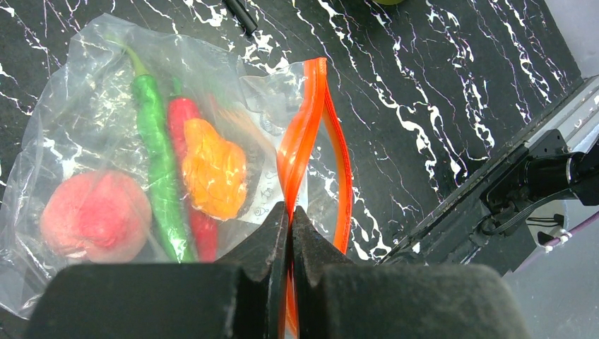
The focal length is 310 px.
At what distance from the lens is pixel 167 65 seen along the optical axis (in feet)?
0.941

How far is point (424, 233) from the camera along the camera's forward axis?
0.372 metres

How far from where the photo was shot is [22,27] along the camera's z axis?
0.253m

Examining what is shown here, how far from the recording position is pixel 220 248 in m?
0.270

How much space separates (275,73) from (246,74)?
3.0cm

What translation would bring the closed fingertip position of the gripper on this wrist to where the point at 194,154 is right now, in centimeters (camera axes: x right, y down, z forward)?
(-8.3, -3.4, 11.2)

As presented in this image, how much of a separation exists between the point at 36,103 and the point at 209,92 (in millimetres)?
141

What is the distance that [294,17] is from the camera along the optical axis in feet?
1.120

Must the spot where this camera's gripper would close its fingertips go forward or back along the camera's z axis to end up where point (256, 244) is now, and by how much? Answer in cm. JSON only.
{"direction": "back", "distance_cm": 5.5}

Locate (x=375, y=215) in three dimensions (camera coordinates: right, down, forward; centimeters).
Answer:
(9.3, 4.9, 34.9)

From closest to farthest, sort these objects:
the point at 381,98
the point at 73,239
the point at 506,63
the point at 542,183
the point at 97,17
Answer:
the point at 73,239
the point at 97,17
the point at 381,98
the point at 542,183
the point at 506,63

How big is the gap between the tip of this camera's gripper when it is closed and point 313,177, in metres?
0.182

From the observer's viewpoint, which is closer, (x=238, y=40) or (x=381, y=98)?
(x=238, y=40)

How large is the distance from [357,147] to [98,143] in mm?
256

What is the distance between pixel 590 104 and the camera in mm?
518

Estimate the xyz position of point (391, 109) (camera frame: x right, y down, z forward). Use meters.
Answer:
(0.119, -0.078, 0.373)

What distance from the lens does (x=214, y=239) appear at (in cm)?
26.7

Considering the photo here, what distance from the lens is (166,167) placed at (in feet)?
0.860

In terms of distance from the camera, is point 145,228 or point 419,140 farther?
point 419,140

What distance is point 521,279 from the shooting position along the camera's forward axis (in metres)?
0.419

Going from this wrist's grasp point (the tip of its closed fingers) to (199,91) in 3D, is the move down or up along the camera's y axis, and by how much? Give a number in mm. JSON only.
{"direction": "up", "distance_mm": 97}

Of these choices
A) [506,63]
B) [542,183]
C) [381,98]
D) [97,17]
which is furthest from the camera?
[506,63]

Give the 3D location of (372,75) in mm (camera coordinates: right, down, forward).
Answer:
(95, -118, 369)

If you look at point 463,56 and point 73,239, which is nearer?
point 73,239

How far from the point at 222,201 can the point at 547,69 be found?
0.557 metres

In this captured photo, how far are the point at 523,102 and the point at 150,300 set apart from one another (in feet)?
1.890

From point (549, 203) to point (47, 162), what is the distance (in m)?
0.621
